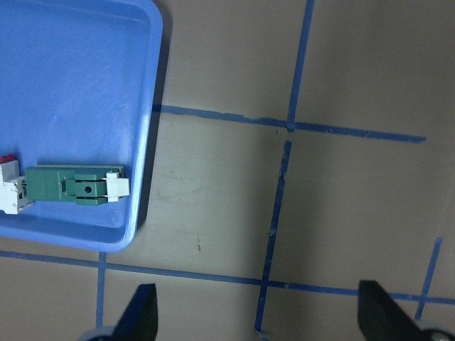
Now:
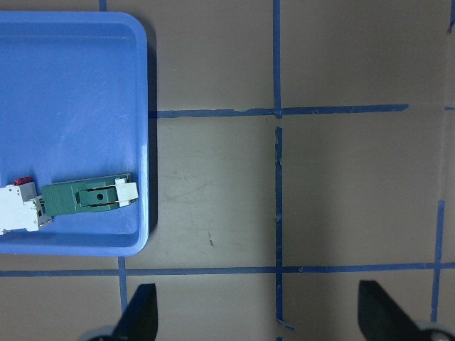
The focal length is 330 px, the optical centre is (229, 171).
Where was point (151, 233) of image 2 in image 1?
[137, 230]
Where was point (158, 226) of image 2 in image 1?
[145, 224]
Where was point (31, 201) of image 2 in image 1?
[12, 182]
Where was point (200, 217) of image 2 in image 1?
[192, 221]
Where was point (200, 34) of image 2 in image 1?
[219, 28]
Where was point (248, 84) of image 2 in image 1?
[263, 91]
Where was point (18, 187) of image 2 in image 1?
[0, 166]
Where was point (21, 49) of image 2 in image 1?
[18, 12]
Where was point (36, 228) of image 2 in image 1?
[15, 211]
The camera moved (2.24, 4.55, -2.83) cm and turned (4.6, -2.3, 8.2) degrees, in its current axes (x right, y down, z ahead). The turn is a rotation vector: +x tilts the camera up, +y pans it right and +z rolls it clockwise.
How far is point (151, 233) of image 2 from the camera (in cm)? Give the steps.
Match in image 1: (137, 230)
Lens distortion: small
Corrected for the turn = (137, 230) rotated by (-4.6, 2.3, -8.2) degrees = (161, 269)
Shift in y = 269 − 233 = 36 px
Pixels from centre = 269 − 171 = 98 px
Depth = (focal length × move down − pixels from centre × move ahead) / shift = (330 × 4.55 − 98 × (-2.83)) / 36 = (1501.5 − (-277.34)) / 36 = 1778.84 / 36 = 49.4 cm
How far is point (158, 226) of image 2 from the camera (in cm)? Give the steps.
Match in image 1: (145, 224)
Lens distortion: small
Corrected for the turn = (145, 224) rotated by (-4.6, 2.3, -8.2) degrees = (168, 262)
Shift in y = 262 − 226 = 36 px
Pixels from centre = 262 − 171 = 91 px
Depth = (focal length × move down − pixels from centre × move ahead) / shift = (330 × 4.55 − 91 × (-2.83)) / 36 = (1501.5 − (-257.53)) / 36 = 1759.03 / 36 = 48.9 cm
